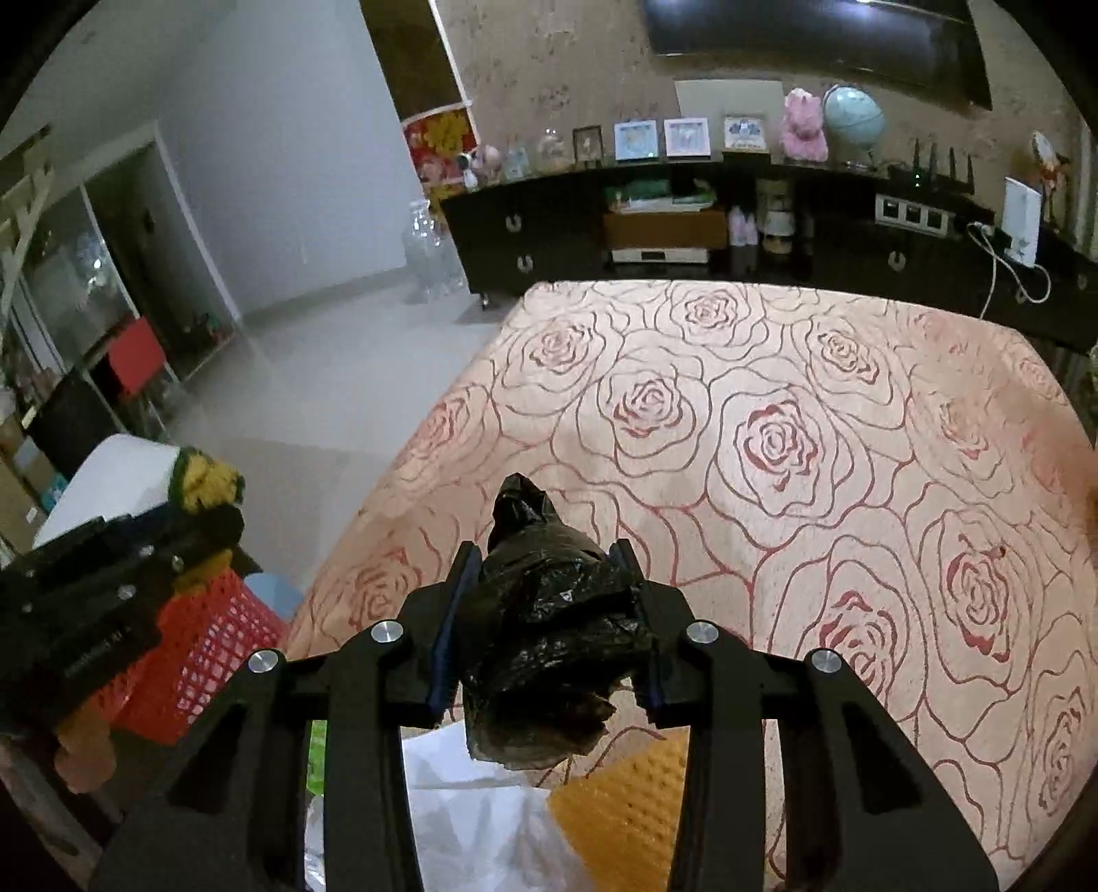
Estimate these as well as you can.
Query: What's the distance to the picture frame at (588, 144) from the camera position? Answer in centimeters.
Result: The z-distance from the camera to the picture frame at (588, 144) is 96.9 centimetres.
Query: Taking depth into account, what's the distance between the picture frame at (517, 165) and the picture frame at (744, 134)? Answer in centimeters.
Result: Straight-line distance, the picture frame at (517, 165) to the picture frame at (744, 134): 69.2 centimetres.
